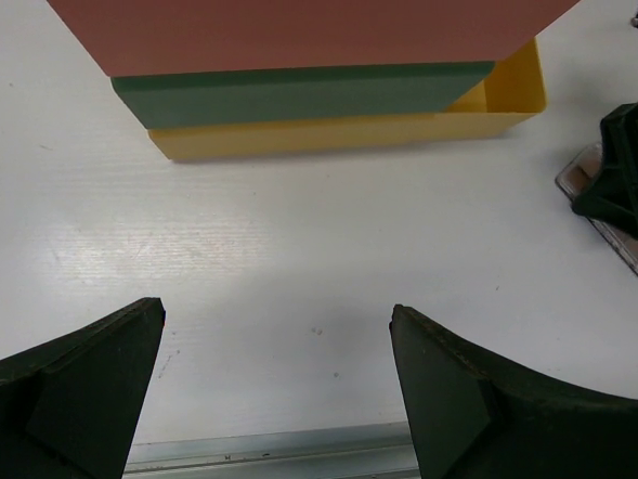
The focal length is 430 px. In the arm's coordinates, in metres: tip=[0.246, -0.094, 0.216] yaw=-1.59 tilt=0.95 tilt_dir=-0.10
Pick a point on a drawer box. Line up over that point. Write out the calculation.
Drawer box: at (133, 37)
Spot straight below the gripper: (257, 299)
Gap right in the picture ≈ -0.054 m
Gap up in the picture ≈ 0.103 m
Picture right, in the arm's axes = (cos(yaw), sin(yaw)) = (cos(-1.59), sin(-1.59)) = (-0.019, -1.000)
Picture up, in the arm's axes = (-sin(yaw), cos(yaw)) = (1.000, -0.019)
Move = gap right × picture right + gap up × picture up = -0.054 × (-0.019, -1.000) + 0.103 × (1.000, -0.019) = (0.104, 0.052) m
Goal = tip + move = (0.246, -0.094) + (0.104, 0.052) = (0.350, -0.042) m
Length of the move = √(0.104² + 0.052²) = 0.116 m
Already lined up (within 0.02 m)? 0.116 ≥ 0.02, so no
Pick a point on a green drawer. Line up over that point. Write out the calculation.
Green drawer: at (281, 94)
Spot straight below the gripper: (257, 299)
Gap right in the picture ≈ 0.007 m
Gap up in the picture ≈ 0.111 m
Picture right, in the arm's axes = (cos(yaw), sin(yaw)) = (cos(-1.59), sin(-1.59)) = (-0.019, -1.000)
Picture up, in the arm's axes = (-sin(yaw), cos(yaw)) = (1.000, -0.019)
Move = gap right × picture right + gap up × picture up = 0.007 × (-0.019, -1.000) + 0.111 × (1.000, -0.019) = (0.111, -0.009) m
Goal = tip + move = (0.246, -0.094) + (0.111, -0.009) = (0.357, -0.103) m
Length of the move = √(0.111² + (-0.009)²) = 0.111 m
Already lined up (within 0.02 m)? 0.111 ≥ 0.02, so no
